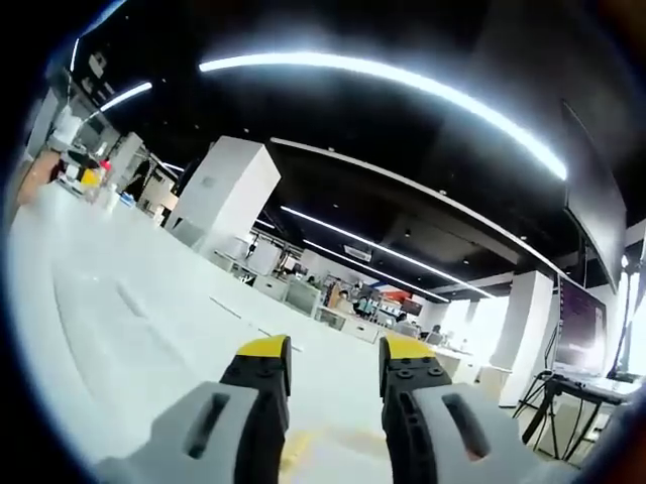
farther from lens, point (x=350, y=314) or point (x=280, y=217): point (x=280, y=217)
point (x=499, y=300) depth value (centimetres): 418
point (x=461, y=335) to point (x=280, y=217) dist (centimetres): 580
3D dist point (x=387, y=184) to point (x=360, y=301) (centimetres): 301
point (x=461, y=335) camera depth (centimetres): 464
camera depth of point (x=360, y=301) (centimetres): 502
